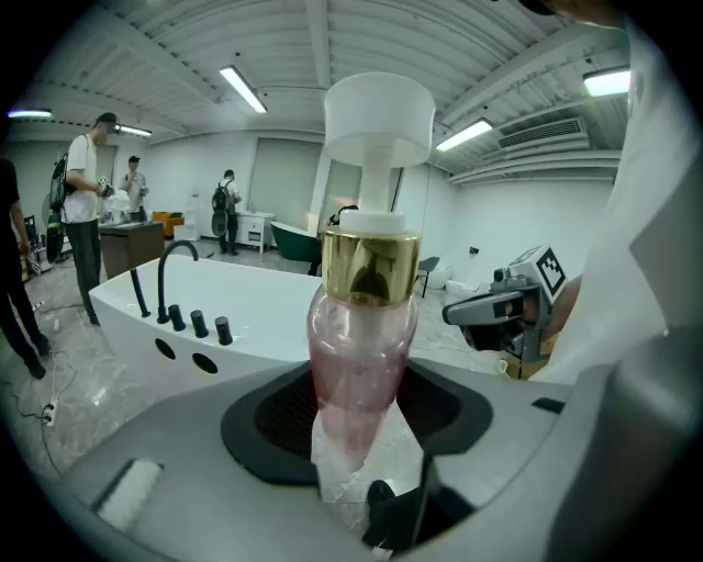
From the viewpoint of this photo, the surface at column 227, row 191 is 2.477 m away.
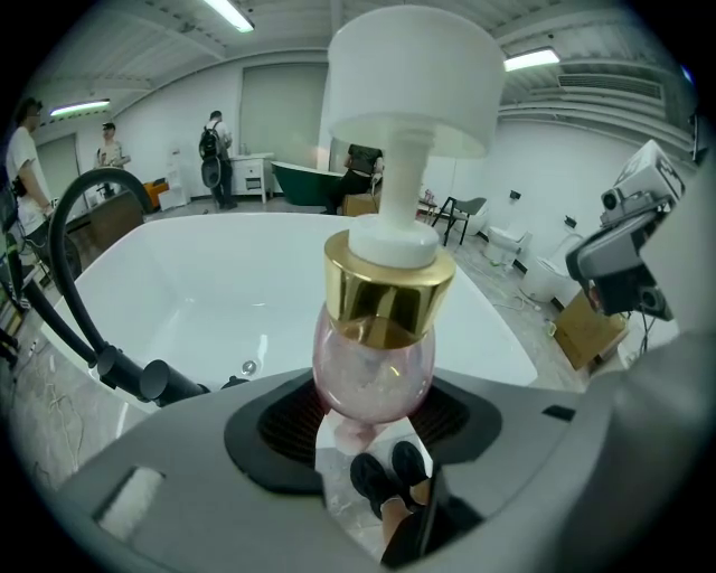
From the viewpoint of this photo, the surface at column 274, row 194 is 2.821 m away.
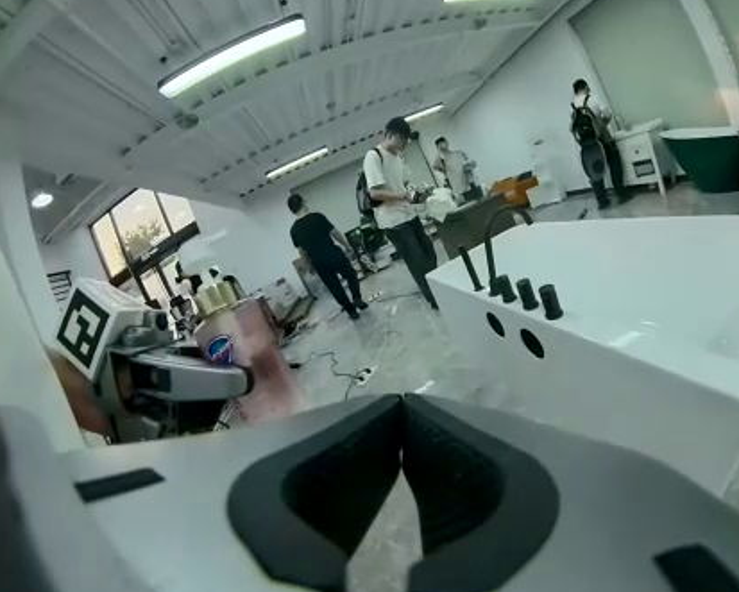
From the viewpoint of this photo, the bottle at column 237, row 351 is 0.234 m away.
